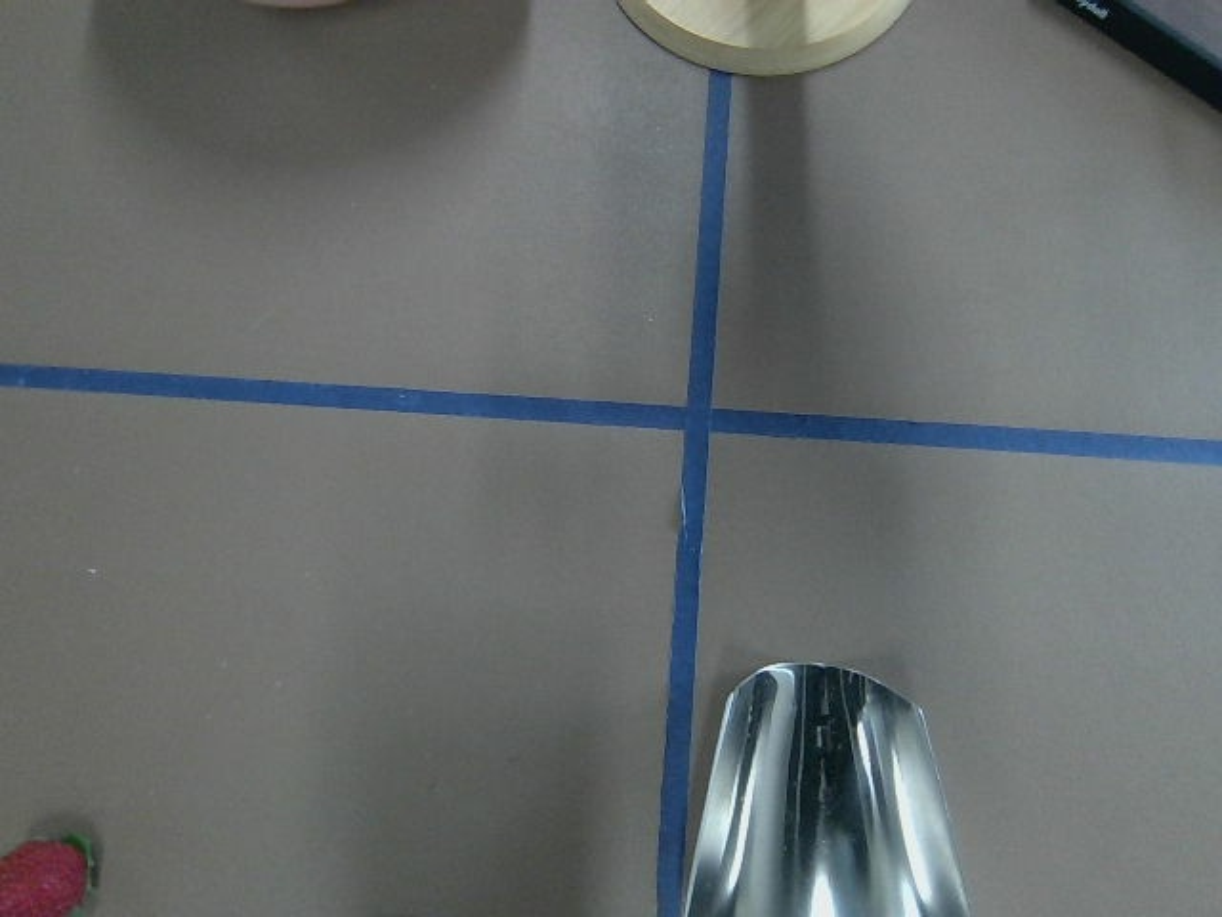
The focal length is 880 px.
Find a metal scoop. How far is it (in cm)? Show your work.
Pixel: (825, 822)
Edges: (709, 790), (940, 790)
Size in the image = 940 - 709 = 231 px
Physical size ≈ 8.4 cm
Depth = focal length * physical size / size in the image = 880 * 8.4 / 231 = 32.0 cm
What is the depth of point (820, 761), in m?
0.322
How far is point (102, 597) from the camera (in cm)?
35.6
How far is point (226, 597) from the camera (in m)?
0.354
